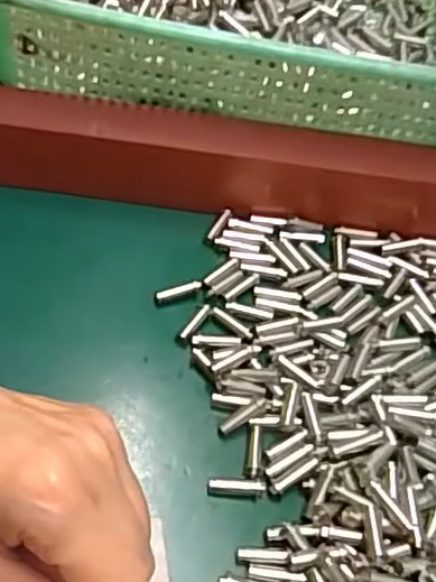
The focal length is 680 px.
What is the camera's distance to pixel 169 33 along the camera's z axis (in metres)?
0.293

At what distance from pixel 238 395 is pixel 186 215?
0.104 meters

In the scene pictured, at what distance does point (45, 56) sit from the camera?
0.324 meters

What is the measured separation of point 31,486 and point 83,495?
0.57 inches

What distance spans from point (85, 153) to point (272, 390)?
13.5 centimetres

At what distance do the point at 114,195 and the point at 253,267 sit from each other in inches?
2.99

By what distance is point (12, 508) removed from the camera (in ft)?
0.574

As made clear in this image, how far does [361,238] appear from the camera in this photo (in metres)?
0.341

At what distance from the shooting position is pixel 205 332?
29.3 cm

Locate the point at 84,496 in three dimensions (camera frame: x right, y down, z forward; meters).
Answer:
(-0.037, 0.057, 0.181)

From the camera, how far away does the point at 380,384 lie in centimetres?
28.1

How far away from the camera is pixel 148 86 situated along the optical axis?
33.3 centimetres

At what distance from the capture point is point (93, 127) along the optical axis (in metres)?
0.310

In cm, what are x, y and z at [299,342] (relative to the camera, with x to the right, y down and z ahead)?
(3.4, 2.3, 29.6)

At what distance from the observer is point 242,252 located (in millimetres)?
323

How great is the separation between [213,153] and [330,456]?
0.142 m

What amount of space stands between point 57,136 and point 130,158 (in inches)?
1.32

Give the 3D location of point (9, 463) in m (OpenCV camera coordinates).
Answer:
(-0.058, 0.048, 0.180)
